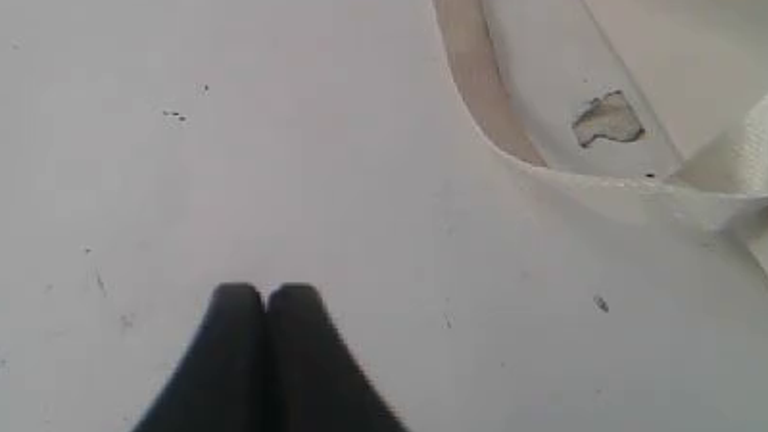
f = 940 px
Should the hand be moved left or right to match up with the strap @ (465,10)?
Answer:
right
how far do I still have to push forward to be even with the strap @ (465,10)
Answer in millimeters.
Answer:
236
